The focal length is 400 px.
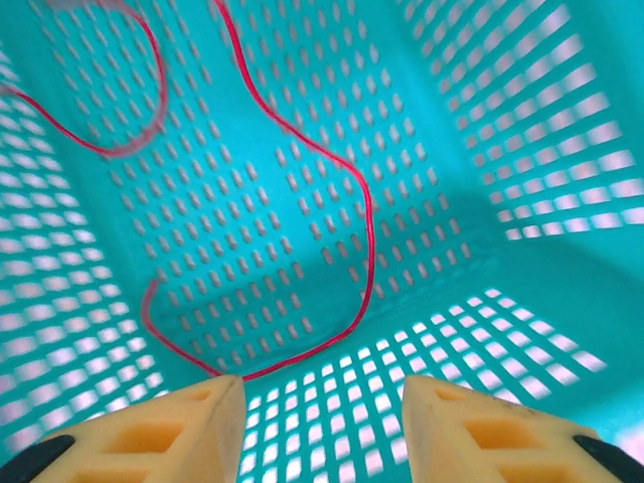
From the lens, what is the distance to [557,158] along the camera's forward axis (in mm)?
160

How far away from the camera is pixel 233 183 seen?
22.3cm

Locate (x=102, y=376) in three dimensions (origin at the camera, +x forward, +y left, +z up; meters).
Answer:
(0.181, 0.101, -0.060)

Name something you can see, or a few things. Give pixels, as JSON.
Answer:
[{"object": "red cable", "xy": [306, 140]}]

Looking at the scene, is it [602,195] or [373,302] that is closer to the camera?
[602,195]

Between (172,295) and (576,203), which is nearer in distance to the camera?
(576,203)

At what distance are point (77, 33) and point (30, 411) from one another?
198mm

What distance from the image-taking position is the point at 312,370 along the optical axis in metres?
0.211

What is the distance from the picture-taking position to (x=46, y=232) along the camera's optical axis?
7.35 inches

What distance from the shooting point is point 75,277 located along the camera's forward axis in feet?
0.629

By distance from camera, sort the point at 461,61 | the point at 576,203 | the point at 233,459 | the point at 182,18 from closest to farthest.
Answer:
the point at 233,459 < the point at 576,203 < the point at 461,61 < the point at 182,18

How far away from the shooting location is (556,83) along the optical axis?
145 mm

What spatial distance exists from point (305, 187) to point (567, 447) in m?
0.181

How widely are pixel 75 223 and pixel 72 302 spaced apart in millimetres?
46

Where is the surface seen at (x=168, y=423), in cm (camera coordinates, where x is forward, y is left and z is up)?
(7.1, 2.8, -3.2)

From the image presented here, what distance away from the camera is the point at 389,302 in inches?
8.76

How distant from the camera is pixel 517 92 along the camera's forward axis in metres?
0.164

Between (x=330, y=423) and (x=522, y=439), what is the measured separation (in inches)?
4.49
